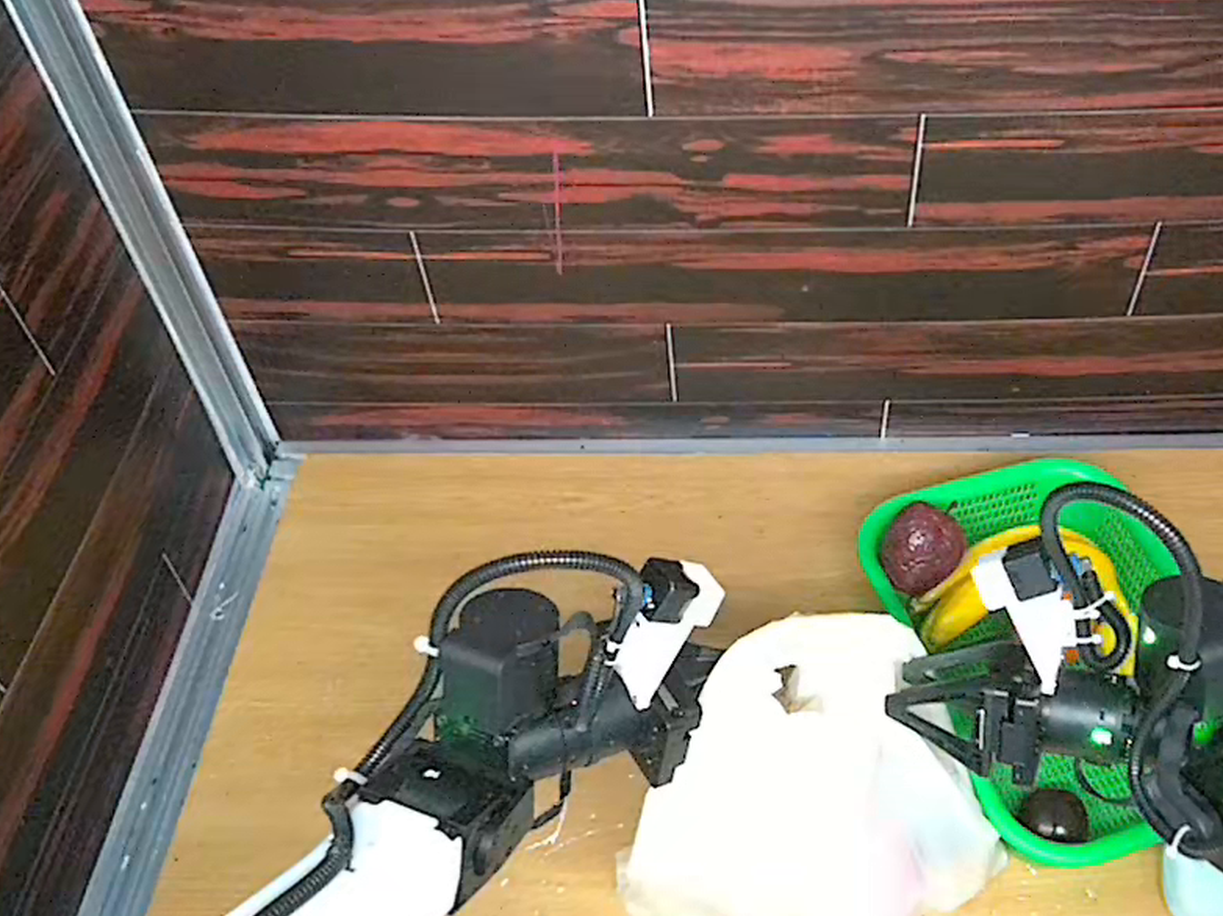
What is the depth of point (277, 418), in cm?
123.2
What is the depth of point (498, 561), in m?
0.606
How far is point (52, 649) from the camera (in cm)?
90.9
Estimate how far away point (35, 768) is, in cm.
89.1
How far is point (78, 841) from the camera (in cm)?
95.2
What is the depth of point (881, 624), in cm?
76.0
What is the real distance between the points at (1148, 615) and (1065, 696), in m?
0.084
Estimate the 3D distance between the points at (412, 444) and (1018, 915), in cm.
79.1
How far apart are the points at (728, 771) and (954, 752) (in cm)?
14.7
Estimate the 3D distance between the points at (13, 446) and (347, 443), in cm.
41.8
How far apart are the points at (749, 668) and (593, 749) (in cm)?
11.4
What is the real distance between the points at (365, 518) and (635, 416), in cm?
30.0
